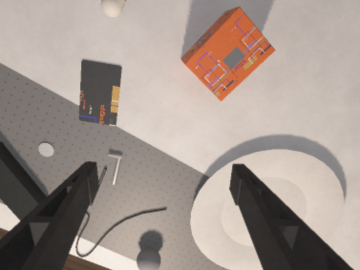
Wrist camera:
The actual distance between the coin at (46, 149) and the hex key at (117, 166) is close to 4.3 in.
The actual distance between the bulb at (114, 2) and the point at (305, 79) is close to 10.5 in.
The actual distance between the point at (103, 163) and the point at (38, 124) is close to 4.3 in.
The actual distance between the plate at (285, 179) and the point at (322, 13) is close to 9.4 in.
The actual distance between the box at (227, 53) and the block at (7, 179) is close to 13.9 in.
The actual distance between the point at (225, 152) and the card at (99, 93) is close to 8.1 in.
